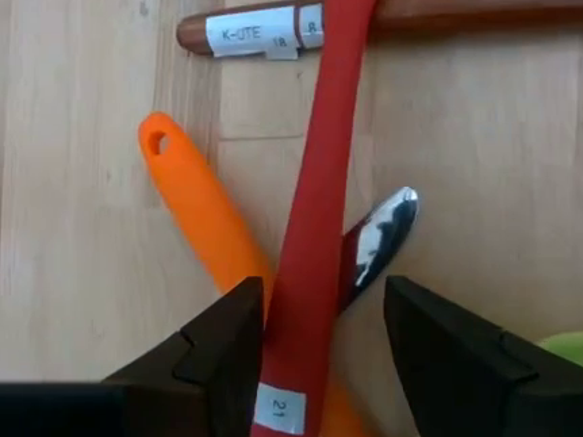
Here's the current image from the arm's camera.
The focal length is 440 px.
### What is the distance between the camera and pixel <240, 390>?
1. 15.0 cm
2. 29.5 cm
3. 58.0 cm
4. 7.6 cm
4.

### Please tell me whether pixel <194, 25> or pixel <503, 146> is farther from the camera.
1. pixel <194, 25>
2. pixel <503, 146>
1.

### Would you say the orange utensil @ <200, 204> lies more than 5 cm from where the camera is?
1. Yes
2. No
1.

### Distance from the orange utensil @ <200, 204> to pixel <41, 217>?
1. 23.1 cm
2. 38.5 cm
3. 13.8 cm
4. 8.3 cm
4.

